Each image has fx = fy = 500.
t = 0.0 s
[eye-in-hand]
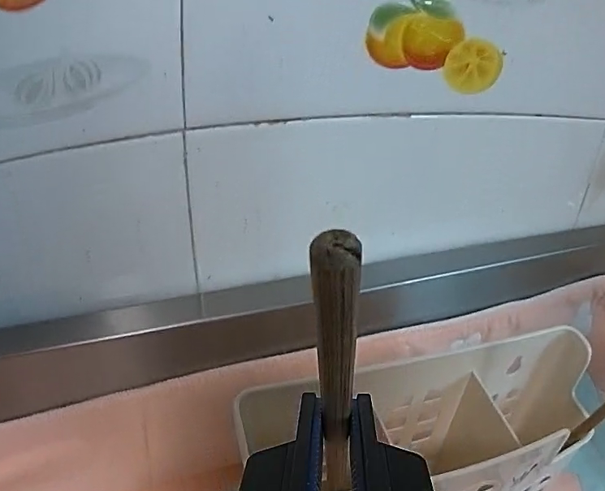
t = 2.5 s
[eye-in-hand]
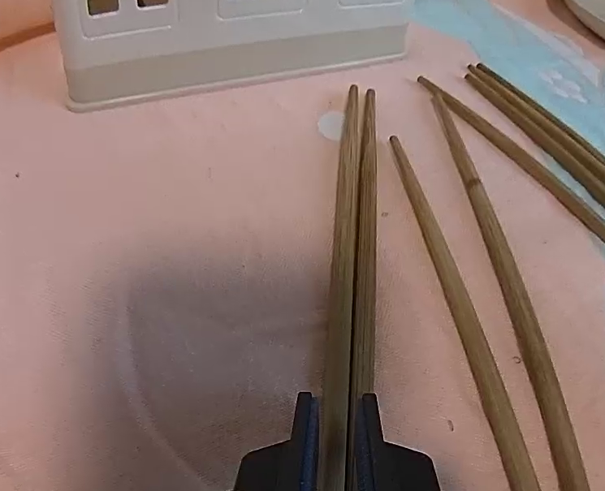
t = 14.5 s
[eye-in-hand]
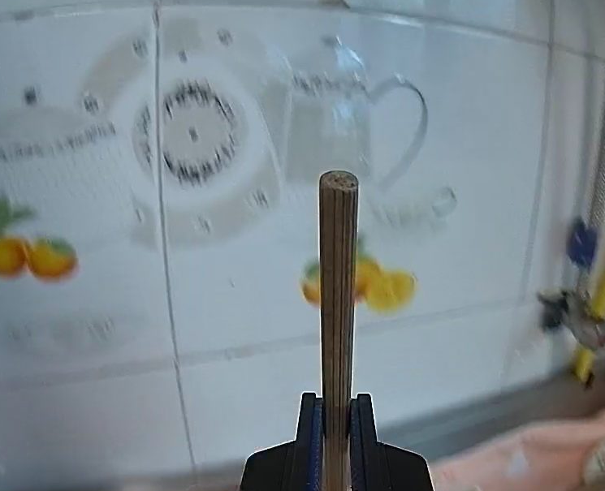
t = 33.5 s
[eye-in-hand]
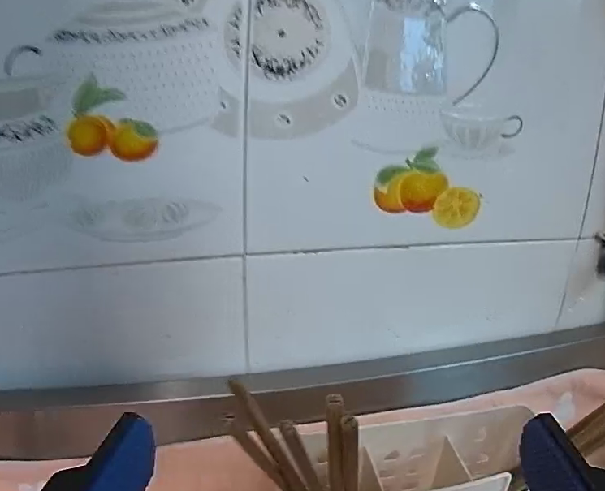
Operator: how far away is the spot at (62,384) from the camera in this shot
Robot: Approximately 14.9 inches.
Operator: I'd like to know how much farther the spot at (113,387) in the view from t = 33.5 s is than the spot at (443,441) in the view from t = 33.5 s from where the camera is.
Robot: 2.0 inches more distance.
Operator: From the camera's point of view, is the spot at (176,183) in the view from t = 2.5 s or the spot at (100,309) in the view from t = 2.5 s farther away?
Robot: It would be the spot at (176,183) in the view from t = 2.5 s.
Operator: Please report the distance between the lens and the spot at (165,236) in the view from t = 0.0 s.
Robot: Close to 11.2 inches.
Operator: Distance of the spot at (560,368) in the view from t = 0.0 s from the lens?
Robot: The depth is 10.1 inches.
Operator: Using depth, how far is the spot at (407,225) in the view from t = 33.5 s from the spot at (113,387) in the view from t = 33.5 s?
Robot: The distance is about 10.9 inches.
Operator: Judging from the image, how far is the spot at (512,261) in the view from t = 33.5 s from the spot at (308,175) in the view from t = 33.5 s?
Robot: About 8.5 inches.
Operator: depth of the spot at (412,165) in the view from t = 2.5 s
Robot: It's 8.3 inches away.
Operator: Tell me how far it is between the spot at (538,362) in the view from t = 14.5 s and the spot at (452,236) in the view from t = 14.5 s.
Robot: About 8.6 inches, straight-line.
